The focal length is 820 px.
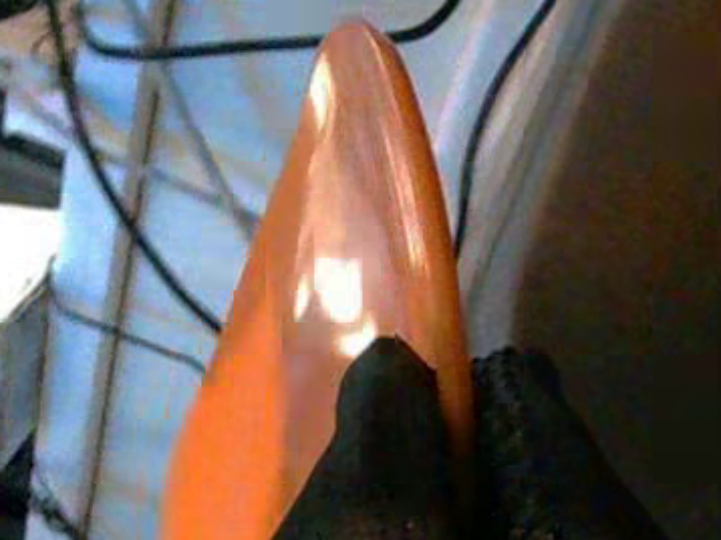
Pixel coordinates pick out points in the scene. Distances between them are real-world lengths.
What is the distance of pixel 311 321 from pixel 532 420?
92 mm

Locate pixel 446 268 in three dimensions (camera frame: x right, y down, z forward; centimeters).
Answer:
(1.0, 0.0, 9.7)

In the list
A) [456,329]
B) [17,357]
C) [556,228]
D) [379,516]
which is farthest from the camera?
[17,357]

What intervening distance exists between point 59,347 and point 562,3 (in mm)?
373

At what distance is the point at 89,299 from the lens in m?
0.516

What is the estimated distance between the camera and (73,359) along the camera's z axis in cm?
53.9

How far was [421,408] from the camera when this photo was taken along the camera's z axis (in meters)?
0.079

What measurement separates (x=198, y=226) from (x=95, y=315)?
0.303 ft

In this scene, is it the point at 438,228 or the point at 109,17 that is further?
the point at 109,17

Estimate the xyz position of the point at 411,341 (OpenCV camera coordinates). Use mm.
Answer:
(6, 8, 93)

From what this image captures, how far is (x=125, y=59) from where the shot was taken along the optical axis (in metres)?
0.375

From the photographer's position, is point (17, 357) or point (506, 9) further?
point (17, 357)

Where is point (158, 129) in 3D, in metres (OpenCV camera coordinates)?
(-0.115, -0.079, 0.472)

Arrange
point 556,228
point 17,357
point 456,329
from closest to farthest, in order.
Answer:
point 456,329
point 556,228
point 17,357

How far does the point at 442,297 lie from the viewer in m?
0.094

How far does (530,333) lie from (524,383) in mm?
273

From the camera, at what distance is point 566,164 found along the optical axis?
1.177 feet

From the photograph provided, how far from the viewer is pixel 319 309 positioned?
0.161 m

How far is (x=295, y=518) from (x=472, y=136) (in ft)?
1.296

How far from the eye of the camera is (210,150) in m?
0.476

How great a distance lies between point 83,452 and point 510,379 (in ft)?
1.812

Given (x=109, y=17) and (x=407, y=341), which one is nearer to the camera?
(x=407, y=341)

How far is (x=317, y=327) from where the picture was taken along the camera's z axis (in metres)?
0.161
